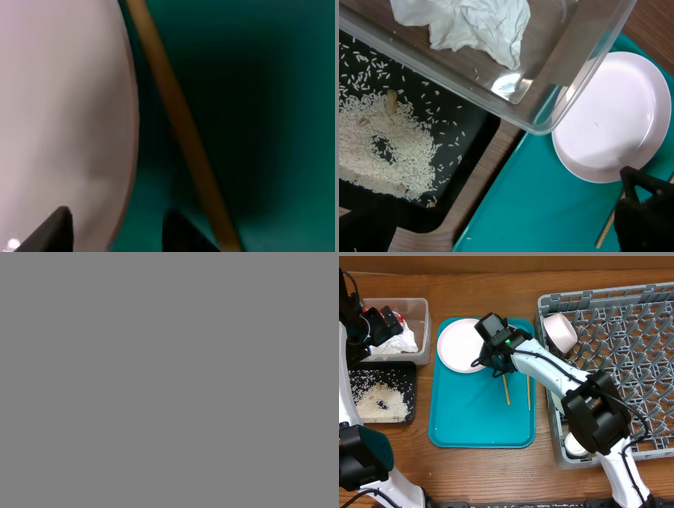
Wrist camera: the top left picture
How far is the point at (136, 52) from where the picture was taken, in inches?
3.7 in
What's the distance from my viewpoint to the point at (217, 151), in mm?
99 mm
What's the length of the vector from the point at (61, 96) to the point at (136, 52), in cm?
3.1 cm
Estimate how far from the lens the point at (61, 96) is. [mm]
100 mm
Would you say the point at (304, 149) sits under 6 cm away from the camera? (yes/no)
no
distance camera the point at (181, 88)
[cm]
9.5 cm
